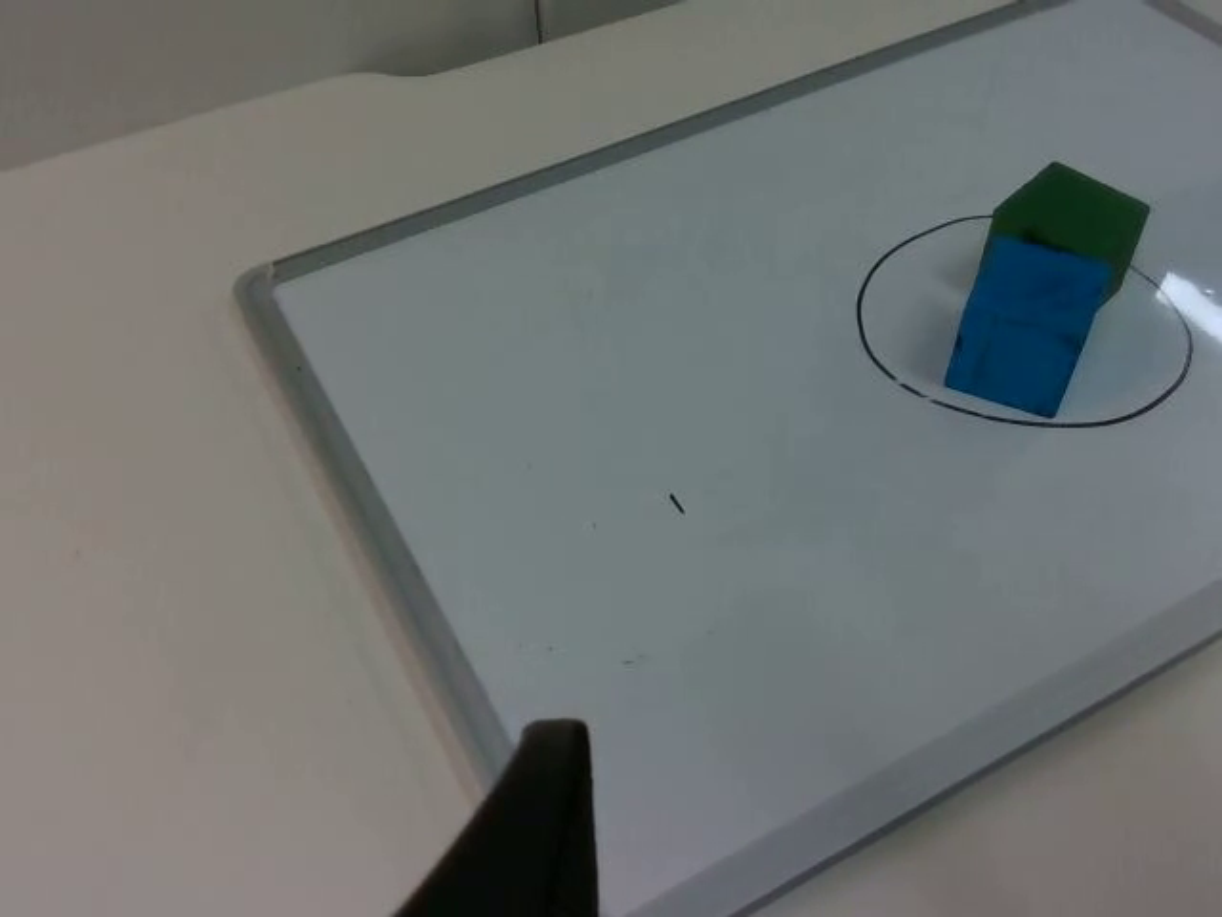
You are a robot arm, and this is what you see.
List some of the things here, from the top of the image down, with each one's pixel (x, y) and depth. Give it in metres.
- green cube: [1064, 209], 0.517 m
- blue cube: [1026, 321], 0.479 m
- whiteboard: [653, 442], 0.508 m

